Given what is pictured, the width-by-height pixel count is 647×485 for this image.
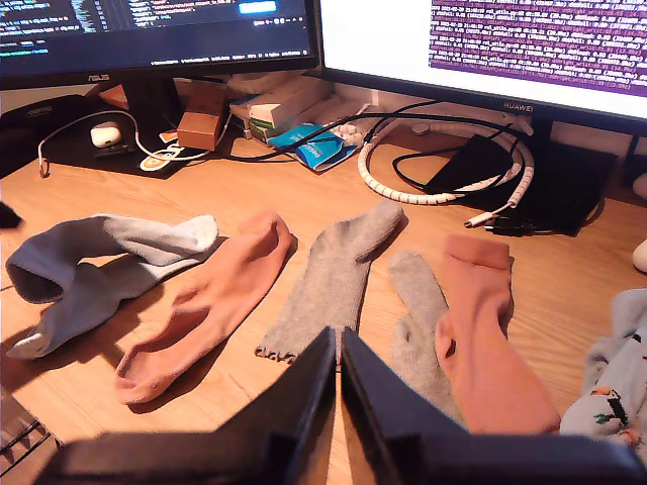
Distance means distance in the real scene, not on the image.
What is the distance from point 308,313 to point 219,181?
305 millimetres

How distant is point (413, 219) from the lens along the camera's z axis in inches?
21.40

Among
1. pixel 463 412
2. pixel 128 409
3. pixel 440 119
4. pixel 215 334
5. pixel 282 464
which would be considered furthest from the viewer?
pixel 440 119

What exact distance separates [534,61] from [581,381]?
0.303 metres

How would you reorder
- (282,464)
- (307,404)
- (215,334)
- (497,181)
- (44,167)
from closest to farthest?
1. (282,464)
2. (307,404)
3. (215,334)
4. (497,181)
5. (44,167)

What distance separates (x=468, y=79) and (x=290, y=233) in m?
0.266

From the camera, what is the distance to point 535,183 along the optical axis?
549 millimetres

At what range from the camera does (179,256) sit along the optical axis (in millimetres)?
516

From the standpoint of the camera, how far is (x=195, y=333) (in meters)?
0.433

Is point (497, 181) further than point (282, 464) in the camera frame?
Yes

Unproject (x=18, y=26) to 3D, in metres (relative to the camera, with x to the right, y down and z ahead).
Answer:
(-0.432, -0.302, 0.630)

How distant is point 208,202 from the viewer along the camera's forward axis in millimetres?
623

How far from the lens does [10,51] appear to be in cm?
65.4

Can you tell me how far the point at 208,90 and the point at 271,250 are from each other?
389mm

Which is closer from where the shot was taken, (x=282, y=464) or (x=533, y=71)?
(x=282, y=464)

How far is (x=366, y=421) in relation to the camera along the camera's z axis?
87 mm

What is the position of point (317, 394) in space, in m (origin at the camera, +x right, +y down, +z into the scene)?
(-0.002, 0.030, 0.091)

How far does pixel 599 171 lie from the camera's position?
557mm

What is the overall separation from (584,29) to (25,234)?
2.269 feet

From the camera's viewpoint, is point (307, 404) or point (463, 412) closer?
point (307, 404)

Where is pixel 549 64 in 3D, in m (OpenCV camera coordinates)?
(0.213, -0.175, 0.446)

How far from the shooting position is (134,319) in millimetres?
473

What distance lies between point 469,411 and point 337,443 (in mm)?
102
